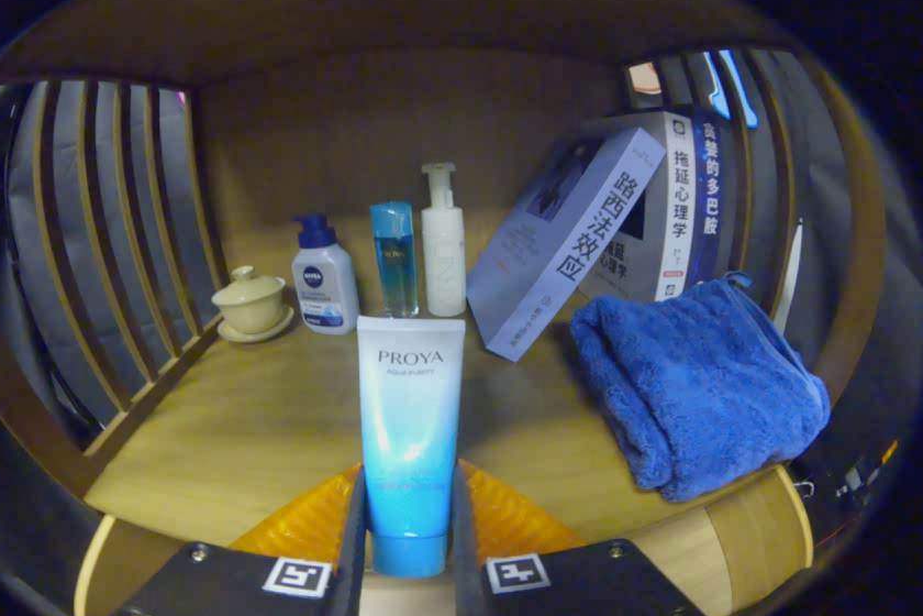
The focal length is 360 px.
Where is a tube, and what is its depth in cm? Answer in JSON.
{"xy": [411, 347], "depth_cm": 12.3}
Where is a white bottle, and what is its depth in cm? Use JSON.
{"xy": [323, 272], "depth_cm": 32.9}
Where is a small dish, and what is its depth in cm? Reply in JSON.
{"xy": [231, 332], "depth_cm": 34.9}
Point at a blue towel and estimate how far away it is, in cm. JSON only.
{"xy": [714, 398], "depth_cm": 13.9}
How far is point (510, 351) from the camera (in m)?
0.29
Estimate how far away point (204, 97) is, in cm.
29.2
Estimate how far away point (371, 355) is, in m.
0.12
